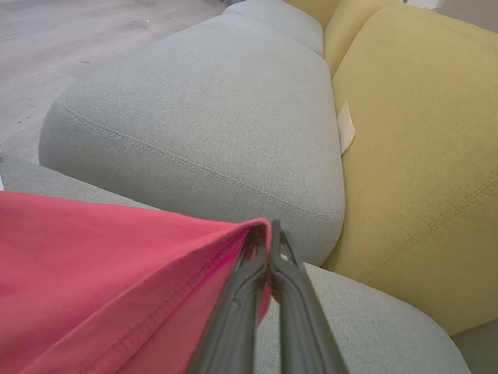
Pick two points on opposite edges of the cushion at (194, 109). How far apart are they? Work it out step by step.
Real size ≈ 51.8 cm
Edges: (92, 73), (340, 162)
Size in pixels = √((340 − 92)² + (162 − 73)²) = 263 px
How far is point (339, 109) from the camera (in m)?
0.890
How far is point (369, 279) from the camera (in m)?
0.448
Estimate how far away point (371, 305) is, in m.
0.313
